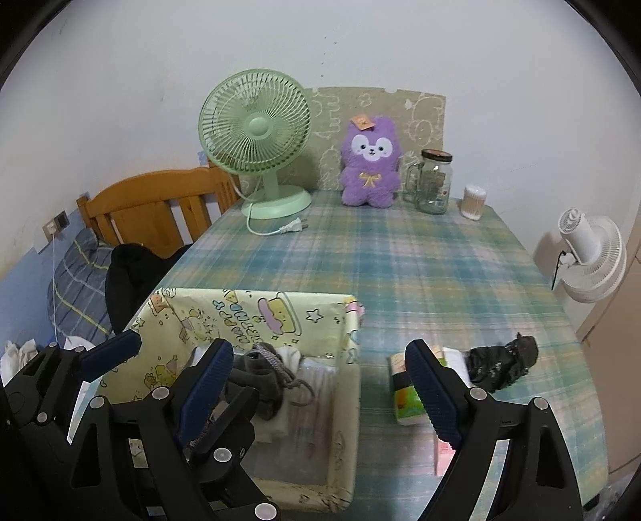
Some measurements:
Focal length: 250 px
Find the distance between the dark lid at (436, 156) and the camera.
about 425 mm
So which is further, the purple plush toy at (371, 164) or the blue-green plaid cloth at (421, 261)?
the purple plush toy
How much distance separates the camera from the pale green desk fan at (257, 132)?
about 368 mm
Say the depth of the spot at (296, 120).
about 389 mm
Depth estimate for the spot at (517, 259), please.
about 362 mm
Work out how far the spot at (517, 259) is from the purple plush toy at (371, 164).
about 363 mm
